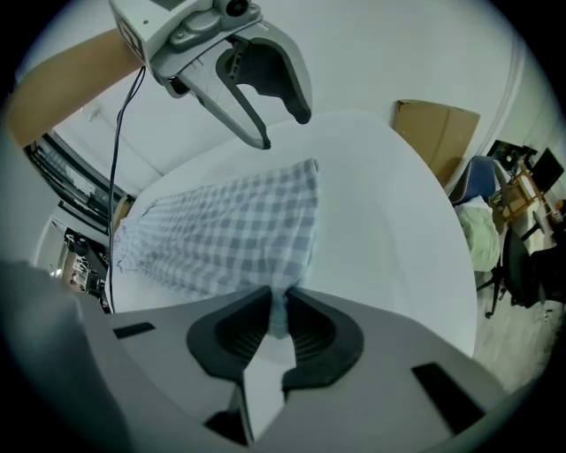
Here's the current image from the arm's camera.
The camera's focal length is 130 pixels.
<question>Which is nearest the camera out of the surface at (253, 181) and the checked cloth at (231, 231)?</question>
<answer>The checked cloth at (231, 231)</answer>
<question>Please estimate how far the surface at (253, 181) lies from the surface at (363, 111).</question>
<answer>11.3 in</answer>
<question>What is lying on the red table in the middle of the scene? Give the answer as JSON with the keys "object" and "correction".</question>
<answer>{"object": "a checked cloth", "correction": "The table is white, not red."}</answer>
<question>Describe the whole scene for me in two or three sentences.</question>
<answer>A checked cloth lies on a white table with a rounded edge, and the gripper in the foreground is holding one part of it. A second gripper, with someone's arm beside it, is above the cloth. Around the table are a cardboard box, chairs and other items in a bright room.</answer>
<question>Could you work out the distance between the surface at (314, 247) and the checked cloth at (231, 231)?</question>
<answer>3.8 in</answer>
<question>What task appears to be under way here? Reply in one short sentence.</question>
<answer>Grippers seem to be handling a piece of fabric on a table, perhaps to spread or fold it.</answer>
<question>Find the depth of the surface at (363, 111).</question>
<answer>8.3 in</answer>
